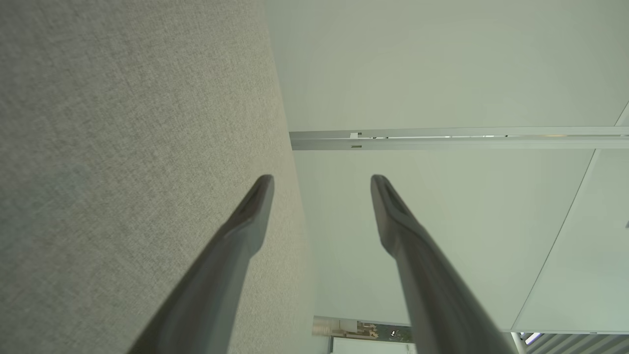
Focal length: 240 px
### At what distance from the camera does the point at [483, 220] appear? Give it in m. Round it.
approximately 0.78 m

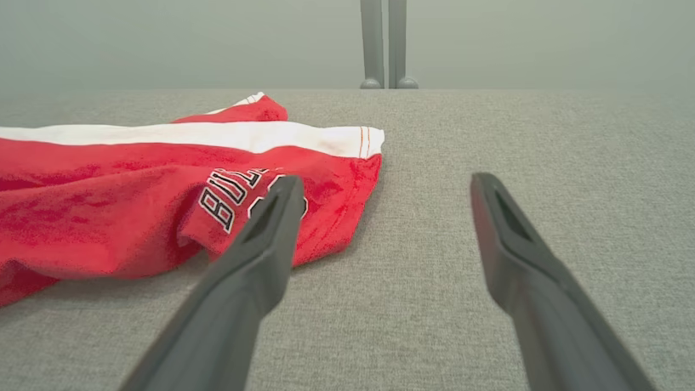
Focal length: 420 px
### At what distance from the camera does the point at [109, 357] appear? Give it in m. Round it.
approximately 0.23 m

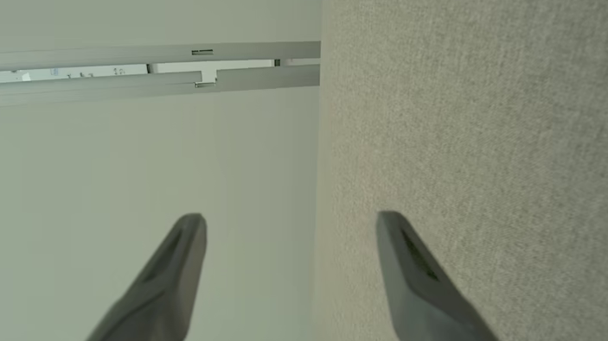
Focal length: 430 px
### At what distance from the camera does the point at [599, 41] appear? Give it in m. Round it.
approximately 0.12 m

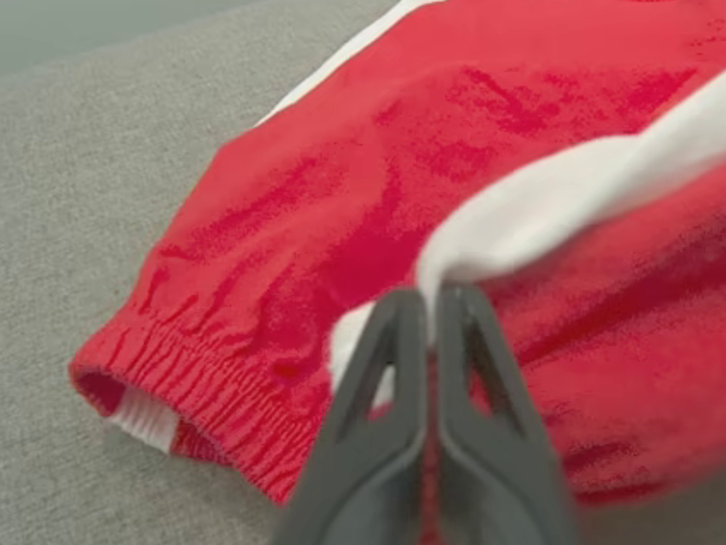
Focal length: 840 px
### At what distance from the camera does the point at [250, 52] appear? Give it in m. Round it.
approximately 0.41 m

